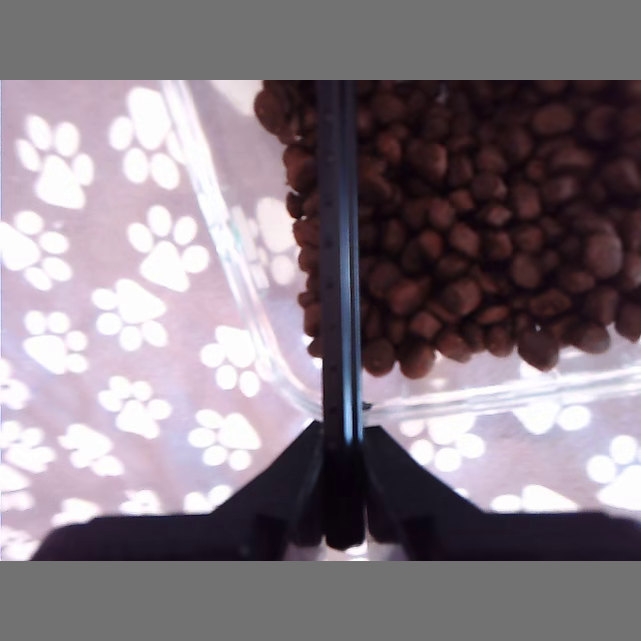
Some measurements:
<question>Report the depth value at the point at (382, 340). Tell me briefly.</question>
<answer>I'd say 12.3 cm.</answer>
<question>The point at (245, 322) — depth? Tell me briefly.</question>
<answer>It's 18.2 cm away.</answer>
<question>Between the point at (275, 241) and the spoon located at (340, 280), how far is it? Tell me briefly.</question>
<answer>It's about 7.5 cm.</answer>
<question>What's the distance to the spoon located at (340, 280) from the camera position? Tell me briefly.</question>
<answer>Looks like 9.9 cm.</answer>
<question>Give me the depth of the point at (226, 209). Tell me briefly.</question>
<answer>That's 16.7 cm.</answer>
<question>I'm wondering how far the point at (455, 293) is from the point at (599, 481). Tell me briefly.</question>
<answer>11.9 cm or so.</answer>
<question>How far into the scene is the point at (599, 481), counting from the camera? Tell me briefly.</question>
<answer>Maybe 17.6 cm.</answer>
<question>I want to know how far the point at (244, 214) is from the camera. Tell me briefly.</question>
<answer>16.6 cm, roughly.</answer>
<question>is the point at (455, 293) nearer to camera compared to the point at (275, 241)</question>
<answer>yes</answer>
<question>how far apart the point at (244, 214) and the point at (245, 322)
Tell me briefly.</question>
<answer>It's about 4.2 cm.</answer>
